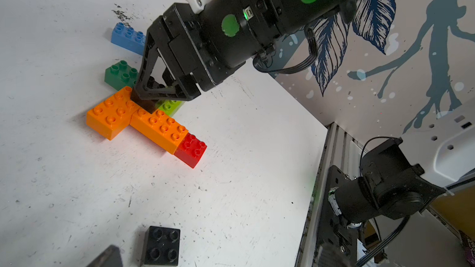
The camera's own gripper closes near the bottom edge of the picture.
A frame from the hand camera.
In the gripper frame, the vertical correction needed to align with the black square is 9 cm down.
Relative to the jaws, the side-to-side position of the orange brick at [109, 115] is 12 cm to the left.
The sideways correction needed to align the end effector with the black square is 5 cm to the left.
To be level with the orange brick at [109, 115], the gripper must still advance 15 cm.
